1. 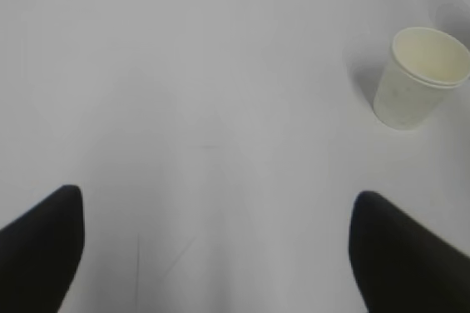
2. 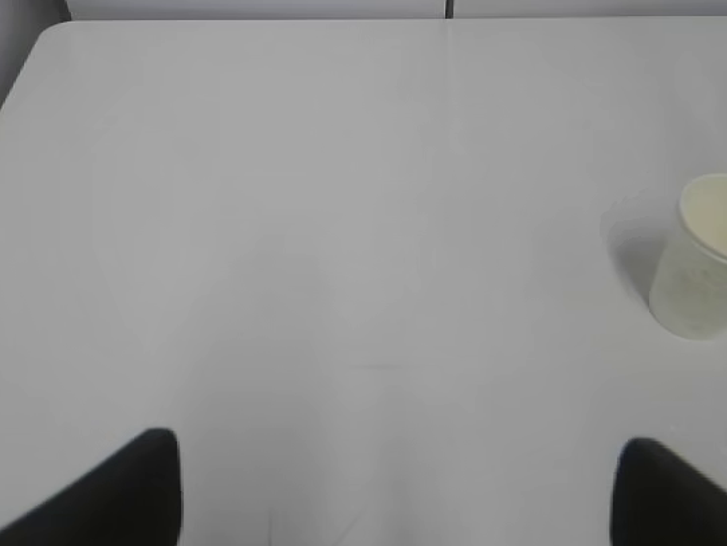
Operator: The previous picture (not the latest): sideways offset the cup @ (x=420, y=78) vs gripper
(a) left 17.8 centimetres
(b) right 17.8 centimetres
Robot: (b) right 17.8 centimetres
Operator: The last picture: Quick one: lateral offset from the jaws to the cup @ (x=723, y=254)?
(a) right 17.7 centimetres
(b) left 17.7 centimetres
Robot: (a) right 17.7 centimetres
